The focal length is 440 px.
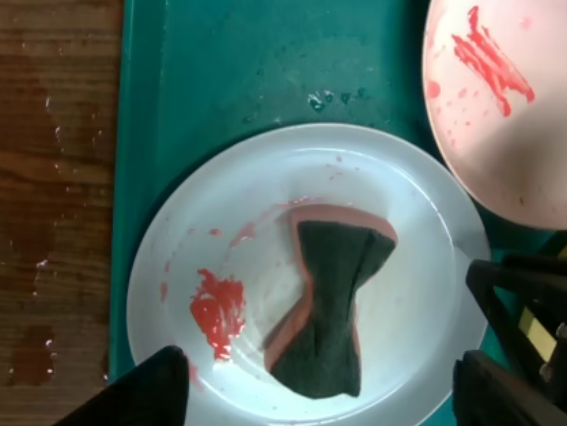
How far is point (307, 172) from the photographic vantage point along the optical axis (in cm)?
22.1

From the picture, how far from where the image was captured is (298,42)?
0.210m

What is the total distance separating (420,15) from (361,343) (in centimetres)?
17.8

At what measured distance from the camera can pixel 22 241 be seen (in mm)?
220

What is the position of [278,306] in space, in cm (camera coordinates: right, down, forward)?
(-0.2, 5.0, 23.7)

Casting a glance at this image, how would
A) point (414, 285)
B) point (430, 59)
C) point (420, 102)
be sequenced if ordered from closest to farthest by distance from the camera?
point (430, 59) → point (420, 102) → point (414, 285)

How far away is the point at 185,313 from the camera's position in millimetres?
233

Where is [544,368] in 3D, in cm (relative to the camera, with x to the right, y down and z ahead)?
(11.1, 6.6, 17.7)

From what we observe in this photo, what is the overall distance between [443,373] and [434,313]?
1.41 inches

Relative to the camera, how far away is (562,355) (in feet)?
0.533

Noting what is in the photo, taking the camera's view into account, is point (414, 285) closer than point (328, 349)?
No

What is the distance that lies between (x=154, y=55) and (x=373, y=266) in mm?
138

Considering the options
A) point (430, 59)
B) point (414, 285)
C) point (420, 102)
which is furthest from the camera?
point (414, 285)

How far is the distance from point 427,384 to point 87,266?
19.8 centimetres

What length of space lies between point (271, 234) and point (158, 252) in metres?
0.055

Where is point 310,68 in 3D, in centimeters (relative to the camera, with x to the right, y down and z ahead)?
(1.4, -7.0, 21.4)

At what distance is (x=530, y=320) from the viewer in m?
0.219

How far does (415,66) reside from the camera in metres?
0.219

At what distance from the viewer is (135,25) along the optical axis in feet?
0.644

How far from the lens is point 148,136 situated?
8.33 inches

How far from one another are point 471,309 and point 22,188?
238 millimetres

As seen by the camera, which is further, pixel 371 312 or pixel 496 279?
pixel 371 312

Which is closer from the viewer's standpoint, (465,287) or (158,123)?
(158,123)
